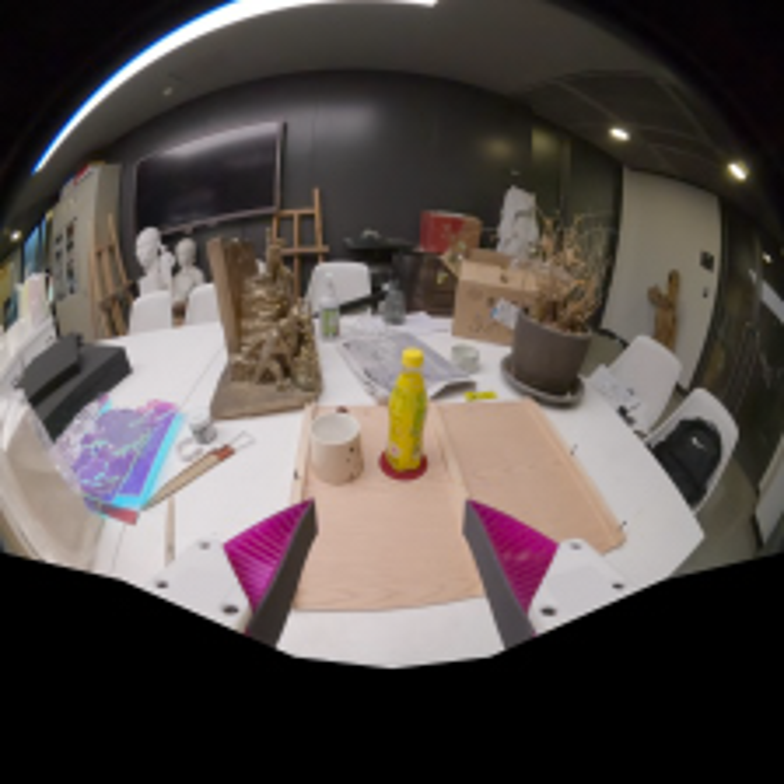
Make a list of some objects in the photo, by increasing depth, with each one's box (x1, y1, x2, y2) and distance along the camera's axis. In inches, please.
- wooden board: [294, 399, 623, 612]; 16.6 in
- yellow bottle: [385, 350, 427, 472]; 18.4 in
- white ceramic cup: [312, 413, 364, 486]; 18.8 in
- brown sculpture: [206, 231, 322, 420]; 25.8 in
- clear plastic bottle: [318, 273, 340, 340]; 36.7 in
- cardboard box: [452, 248, 536, 346]; 38.0 in
- white chair: [186, 284, 220, 326]; 55.3 in
- white chair: [130, 290, 172, 336]; 56.9 in
- white chair: [308, 262, 371, 312]; 71.6 in

